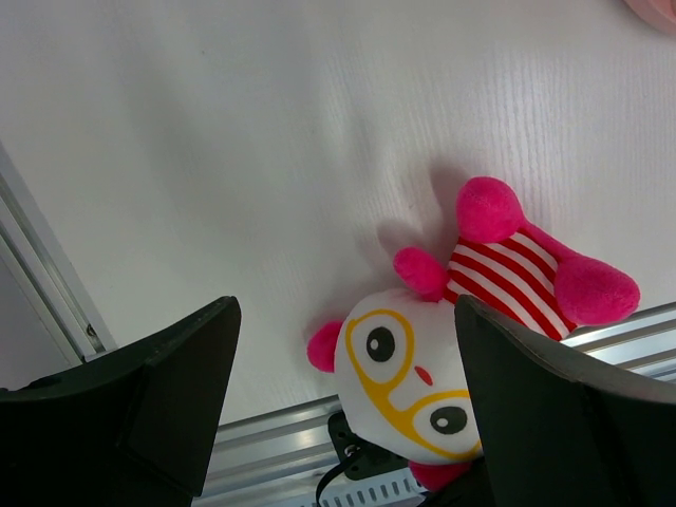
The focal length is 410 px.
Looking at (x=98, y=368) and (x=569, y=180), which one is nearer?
(x=98, y=368)

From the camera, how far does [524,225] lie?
24.6cm

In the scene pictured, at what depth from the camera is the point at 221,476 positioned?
0.36 metres

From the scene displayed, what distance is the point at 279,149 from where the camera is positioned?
258 mm

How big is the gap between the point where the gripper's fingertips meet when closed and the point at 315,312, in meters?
0.16

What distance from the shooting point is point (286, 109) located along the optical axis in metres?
0.25

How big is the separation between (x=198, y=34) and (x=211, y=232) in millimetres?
119

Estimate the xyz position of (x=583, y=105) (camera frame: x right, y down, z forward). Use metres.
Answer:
(0.154, -0.095, 0.261)

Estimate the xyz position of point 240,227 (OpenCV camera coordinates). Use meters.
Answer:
(-0.069, -0.018, 0.275)

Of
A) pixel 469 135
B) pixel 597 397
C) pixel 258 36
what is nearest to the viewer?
pixel 597 397

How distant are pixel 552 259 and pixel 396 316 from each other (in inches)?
3.80

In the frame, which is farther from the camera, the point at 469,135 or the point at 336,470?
the point at 336,470

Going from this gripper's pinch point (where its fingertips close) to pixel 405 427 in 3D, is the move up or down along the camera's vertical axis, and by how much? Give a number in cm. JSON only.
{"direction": "down", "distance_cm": 8.0}

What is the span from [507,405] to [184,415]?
7.9 centimetres

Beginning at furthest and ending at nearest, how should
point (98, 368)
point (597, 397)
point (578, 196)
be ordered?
point (578, 196), point (98, 368), point (597, 397)

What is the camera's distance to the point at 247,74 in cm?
24.1

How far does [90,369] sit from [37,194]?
0.23 m

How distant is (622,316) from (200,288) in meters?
0.26

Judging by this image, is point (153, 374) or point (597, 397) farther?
point (153, 374)

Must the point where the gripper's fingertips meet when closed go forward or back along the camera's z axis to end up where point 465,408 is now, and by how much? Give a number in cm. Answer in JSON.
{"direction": "forward", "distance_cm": 7.8}

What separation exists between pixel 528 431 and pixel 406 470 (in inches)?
12.42

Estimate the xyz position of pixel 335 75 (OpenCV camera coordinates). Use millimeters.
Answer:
(-5, -106, 244)

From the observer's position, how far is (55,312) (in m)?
0.29

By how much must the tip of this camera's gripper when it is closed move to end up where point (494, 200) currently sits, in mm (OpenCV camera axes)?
(82, -49, 77)

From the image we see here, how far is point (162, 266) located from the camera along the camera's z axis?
0.28 metres

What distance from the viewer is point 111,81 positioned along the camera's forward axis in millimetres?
237

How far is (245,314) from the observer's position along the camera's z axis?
29.9cm
